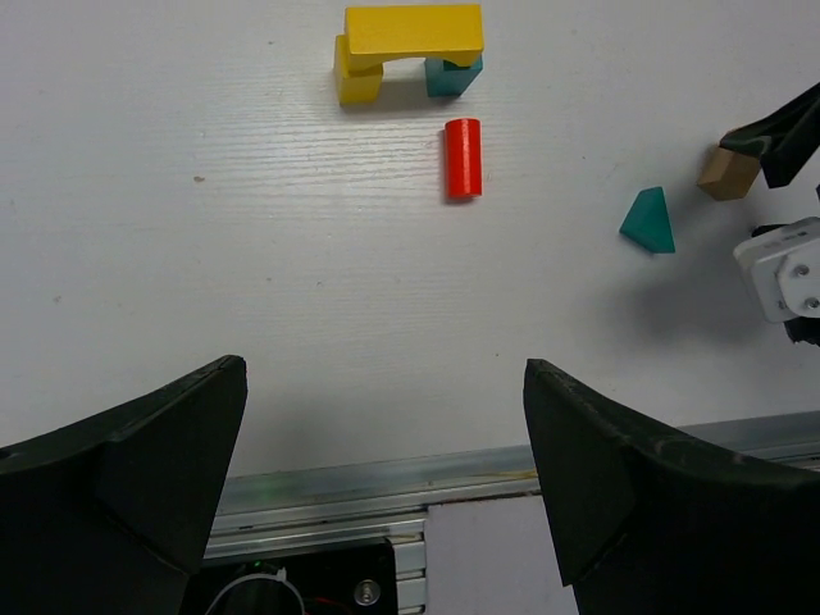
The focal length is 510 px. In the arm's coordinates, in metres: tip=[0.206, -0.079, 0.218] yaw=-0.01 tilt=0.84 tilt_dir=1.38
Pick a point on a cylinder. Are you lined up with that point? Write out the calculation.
Cylinder: pixel (463, 159)
Spot straight below the gripper: (338, 319)
Offset right in the image ≈ 0.083 m
Offset up in the image ≈ 0.108 m
Image right, in the arm's axes = (cos(yaw), sin(yaw)) = (cos(-0.01), sin(-0.01)) = (1.000, -0.010)
Image up, in the arm's axes = (-sin(yaw), cos(yaw)) = (0.010, 1.000)
Move = offset right * image right + offset up * image up = 0.083 * (1.000, -0.010) + 0.108 * (0.010, 1.000) = (0.084, 0.107) m
Goal = tip + move = (0.206, -0.079) + (0.084, 0.107) = (0.290, 0.028) m
Length of the move = sqrt(0.084^2 + 0.107^2) = 0.136 m
Lined up (within 0.02 m)? 0.136 >= 0.02, so no
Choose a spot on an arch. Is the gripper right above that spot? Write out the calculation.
Arch: pixel (413, 28)
Spot straight below the gripper: (338, 319)
Offset right in the image ≈ 0.036 m
Offset up in the image ≈ 0.163 m
Image right, in the arm's axes = (cos(yaw), sin(yaw)) = (cos(-0.01), sin(-0.01)) = (1.000, -0.010)
Image up, in the arm's axes = (-sin(yaw), cos(yaw)) = (0.010, 1.000)
Move = offset right * image right + offset up * image up = 0.036 * (1.000, -0.010) + 0.163 * (0.010, 1.000) = (0.038, 0.163) m
Goal = tip + move = (0.206, -0.079) + (0.038, 0.163) = (0.244, 0.084) m
Length of the move = sqrt(0.038^2 + 0.163^2) = 0.167 m
Lined up (within 0.02 m)? 0.167 >= 0.02, so no
